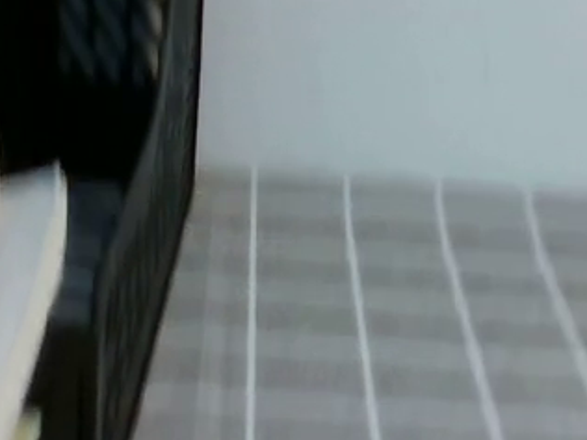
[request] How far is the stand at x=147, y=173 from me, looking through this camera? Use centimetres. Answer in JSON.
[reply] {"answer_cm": 39.9}
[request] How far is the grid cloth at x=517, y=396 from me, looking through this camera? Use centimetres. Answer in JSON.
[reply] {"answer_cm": 47.3}
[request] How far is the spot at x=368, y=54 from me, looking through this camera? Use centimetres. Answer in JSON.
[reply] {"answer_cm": 59.2}
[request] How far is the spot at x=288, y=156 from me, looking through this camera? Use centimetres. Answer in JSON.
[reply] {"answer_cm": 61.6}
